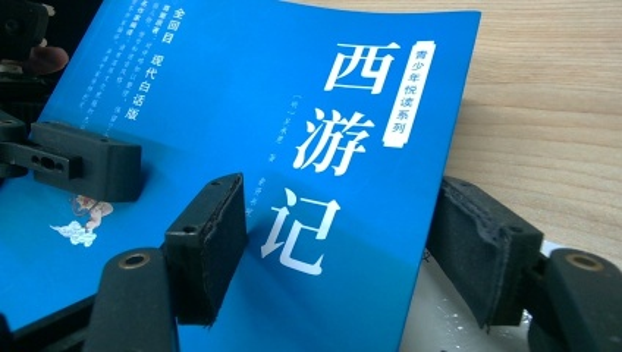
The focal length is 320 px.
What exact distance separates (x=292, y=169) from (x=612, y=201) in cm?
10.7

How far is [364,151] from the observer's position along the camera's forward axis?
101 millimetres

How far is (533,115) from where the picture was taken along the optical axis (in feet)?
0.430

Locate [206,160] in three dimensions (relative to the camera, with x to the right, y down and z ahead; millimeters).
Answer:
(-41, -6, 124)

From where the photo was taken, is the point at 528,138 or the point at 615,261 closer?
the point at 615,261

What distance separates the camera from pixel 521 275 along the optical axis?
6.6 cm

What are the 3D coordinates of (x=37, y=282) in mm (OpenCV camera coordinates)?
(-112, 44, 130)

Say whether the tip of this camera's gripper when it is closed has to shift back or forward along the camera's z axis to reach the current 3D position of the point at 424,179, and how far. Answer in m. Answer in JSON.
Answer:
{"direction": "back", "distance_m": 0.020}

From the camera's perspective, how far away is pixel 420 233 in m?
0.088

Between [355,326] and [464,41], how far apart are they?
3.71 inches

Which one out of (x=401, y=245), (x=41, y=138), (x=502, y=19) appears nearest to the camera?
(x=401, y=245)

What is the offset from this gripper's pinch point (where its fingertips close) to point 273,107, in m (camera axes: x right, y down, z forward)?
(-0.023, -0.033, 0.013)

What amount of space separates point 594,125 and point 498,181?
0.040m

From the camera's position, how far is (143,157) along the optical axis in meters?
0.142

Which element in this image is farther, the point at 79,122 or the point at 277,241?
the point at 79,122

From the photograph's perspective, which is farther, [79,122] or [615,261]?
[79,122]

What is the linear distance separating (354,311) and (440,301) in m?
0.025

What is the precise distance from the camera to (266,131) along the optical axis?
121mm

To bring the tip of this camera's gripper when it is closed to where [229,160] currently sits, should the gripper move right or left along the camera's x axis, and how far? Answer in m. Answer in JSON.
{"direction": "left", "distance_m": 0.039}

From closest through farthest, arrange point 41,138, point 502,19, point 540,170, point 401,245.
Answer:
point 401,245 < point 540,170 < point 41,138 < point 502,19

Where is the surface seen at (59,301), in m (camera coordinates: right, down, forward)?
(-0.095, 0.048, 0.120)

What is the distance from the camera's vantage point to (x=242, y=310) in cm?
9.4

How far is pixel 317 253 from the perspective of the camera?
95mm

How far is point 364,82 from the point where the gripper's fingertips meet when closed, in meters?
0.041

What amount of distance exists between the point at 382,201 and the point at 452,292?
3.2cm

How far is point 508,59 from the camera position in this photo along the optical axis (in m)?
0.150

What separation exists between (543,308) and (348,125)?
71 millimetres
